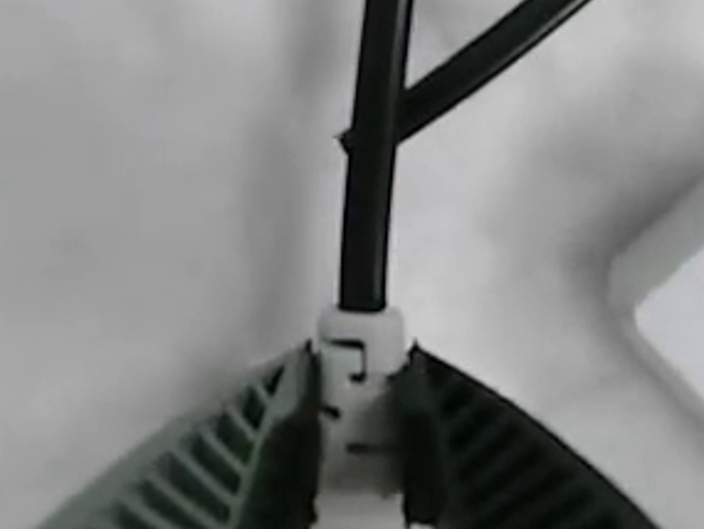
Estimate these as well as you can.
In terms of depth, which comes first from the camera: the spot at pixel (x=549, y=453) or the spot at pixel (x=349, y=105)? spot at pixel (x=549, y=453)
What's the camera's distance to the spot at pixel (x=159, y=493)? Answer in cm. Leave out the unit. 10.5
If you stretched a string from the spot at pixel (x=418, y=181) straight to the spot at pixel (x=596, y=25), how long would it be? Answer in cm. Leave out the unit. 3.0
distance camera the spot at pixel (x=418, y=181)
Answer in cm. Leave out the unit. 14.5
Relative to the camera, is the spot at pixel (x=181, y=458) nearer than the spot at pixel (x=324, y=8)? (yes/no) Yes
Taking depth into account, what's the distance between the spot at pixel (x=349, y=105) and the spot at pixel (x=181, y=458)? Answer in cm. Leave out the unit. 5.4
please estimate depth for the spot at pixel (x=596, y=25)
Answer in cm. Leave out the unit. 13.9
